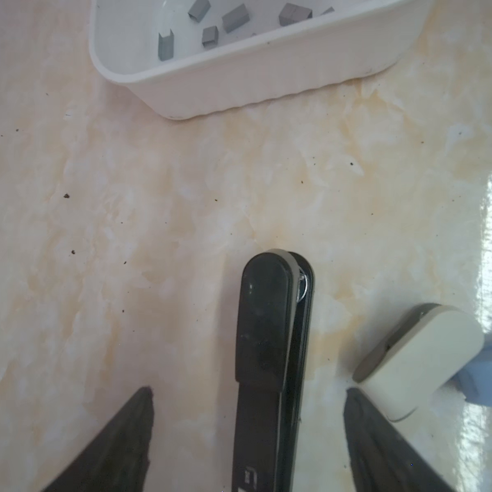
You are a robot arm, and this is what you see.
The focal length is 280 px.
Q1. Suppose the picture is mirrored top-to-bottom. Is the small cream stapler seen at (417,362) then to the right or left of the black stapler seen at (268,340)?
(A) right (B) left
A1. (A)

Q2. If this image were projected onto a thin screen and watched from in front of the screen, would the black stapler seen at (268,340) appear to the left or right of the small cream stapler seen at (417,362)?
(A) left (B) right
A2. (A)

